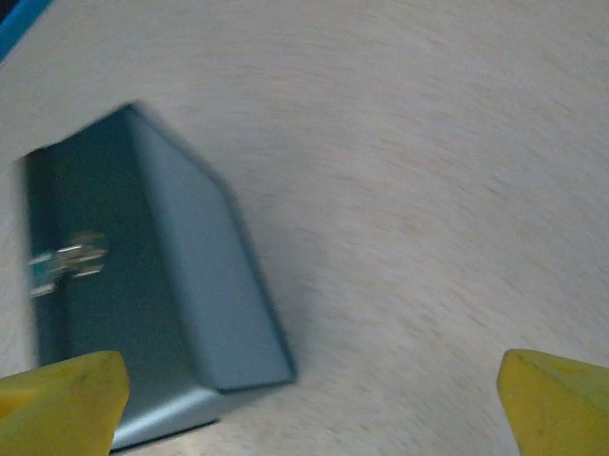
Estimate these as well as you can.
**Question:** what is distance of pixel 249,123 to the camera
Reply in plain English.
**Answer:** Close to 13.1 in.

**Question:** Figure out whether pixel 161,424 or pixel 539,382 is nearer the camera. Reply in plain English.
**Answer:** Pixel 539,382 is closer to the camera.

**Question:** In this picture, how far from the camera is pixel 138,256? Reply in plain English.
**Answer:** 6.6 in from the camera.

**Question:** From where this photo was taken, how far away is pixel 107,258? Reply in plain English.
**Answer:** 6.8 in.

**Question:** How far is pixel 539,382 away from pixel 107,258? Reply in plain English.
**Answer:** It's about 6.8 in.

